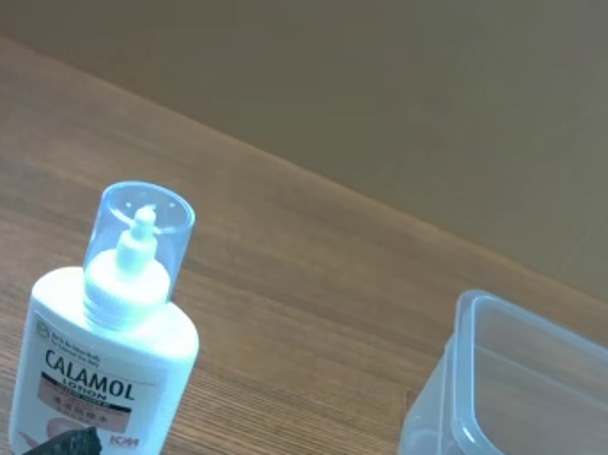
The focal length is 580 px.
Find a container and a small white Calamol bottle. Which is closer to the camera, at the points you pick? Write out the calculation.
Container: at (541, 420), depth ≈ 36.7 cm
Small white Calamol bottle: at (110, 340), depth ≈ 19.3 cm
Comparison: 19.3 < 36.7
Closer to the camera: small white Calamol bottle
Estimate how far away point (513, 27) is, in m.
0.533
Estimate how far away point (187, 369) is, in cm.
21.4
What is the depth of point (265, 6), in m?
0.532
